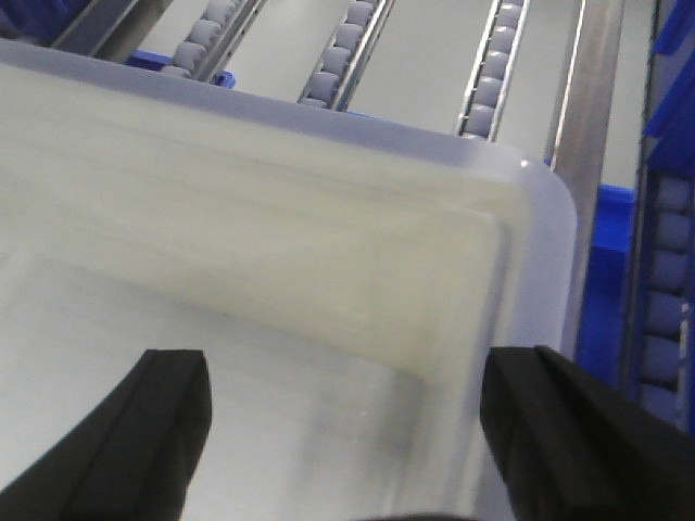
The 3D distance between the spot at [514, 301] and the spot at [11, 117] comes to 20 centimeters.
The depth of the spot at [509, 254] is 16 centimeters.
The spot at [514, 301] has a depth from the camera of 14 centimeters.
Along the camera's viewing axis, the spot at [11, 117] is 21 centimeters out.
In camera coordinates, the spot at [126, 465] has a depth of 8 centimeters.
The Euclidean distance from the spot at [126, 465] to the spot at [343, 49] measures 51 centimeters.
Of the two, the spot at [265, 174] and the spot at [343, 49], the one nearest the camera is the spot at [265, 174].
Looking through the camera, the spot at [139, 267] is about 34 centimeters away.
